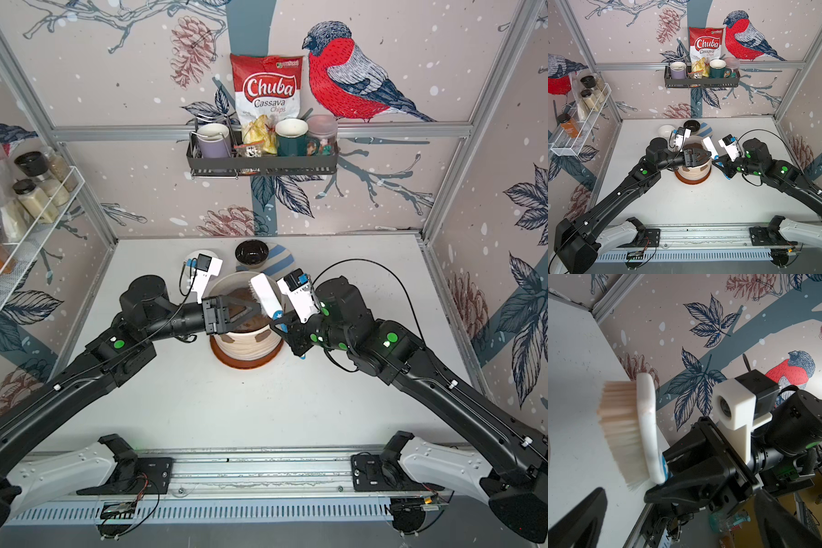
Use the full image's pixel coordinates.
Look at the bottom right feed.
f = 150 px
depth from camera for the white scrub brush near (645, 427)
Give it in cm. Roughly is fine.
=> Approx. 8 cm
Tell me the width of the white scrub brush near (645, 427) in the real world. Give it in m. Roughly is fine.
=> Approx. 0.03 m
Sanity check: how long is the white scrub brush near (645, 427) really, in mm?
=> Approx. 73 mm
